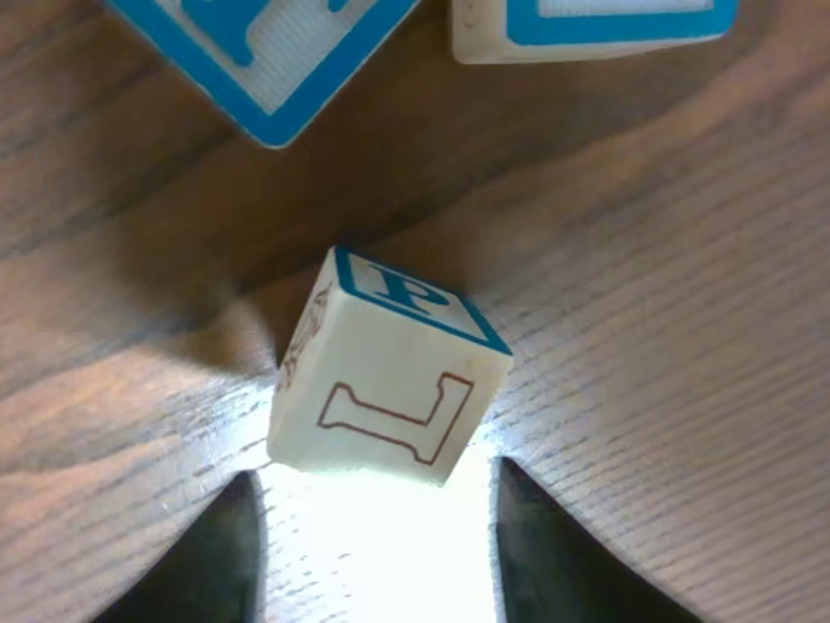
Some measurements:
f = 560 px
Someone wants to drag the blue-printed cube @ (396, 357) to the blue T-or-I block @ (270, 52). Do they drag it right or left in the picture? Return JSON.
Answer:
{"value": "left"}
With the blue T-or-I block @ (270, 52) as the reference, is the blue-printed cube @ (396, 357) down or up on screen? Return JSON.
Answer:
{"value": "down"}
